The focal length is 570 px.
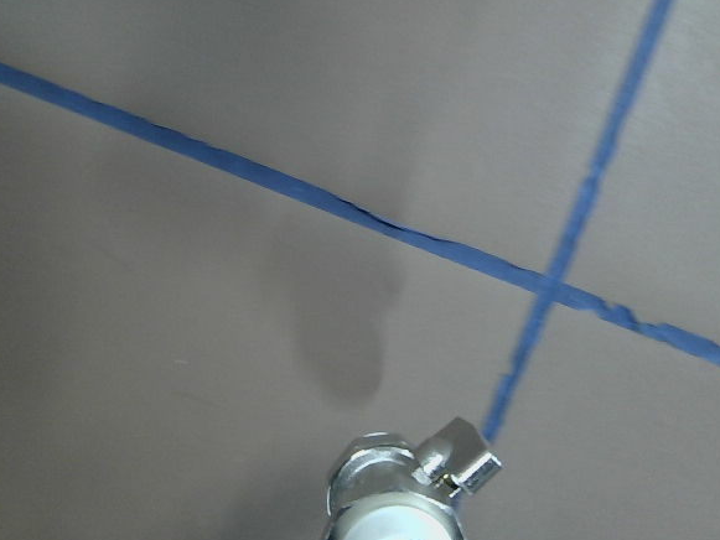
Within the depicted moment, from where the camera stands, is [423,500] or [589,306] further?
[589,306]

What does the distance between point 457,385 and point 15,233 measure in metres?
0.236

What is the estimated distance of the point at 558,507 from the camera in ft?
0.944

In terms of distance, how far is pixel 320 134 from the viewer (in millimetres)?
290

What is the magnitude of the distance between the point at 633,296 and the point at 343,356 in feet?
0.487

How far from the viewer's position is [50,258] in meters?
0.290

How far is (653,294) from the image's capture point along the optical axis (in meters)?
0.288

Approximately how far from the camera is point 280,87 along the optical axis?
290 mm

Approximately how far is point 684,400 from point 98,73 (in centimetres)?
33.8

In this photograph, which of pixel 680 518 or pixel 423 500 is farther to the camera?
pixel 680 518

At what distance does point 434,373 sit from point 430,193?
0.090 meters

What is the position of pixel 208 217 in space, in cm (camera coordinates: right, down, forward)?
(-7.6, -2.6, 29.0)

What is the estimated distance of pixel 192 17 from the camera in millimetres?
291

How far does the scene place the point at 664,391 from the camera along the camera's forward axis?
288 mm

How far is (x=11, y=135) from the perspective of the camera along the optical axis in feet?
0.956

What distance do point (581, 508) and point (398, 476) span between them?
0.153 metres

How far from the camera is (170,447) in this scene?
28.9cm

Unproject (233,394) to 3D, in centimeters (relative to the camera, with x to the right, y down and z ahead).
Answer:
(-6.4, 6.3, 28.9)

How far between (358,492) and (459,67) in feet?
0.688

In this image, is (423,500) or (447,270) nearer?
(423,500)

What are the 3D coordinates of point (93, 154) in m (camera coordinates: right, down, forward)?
(-0.134, -0.058, 0.290)
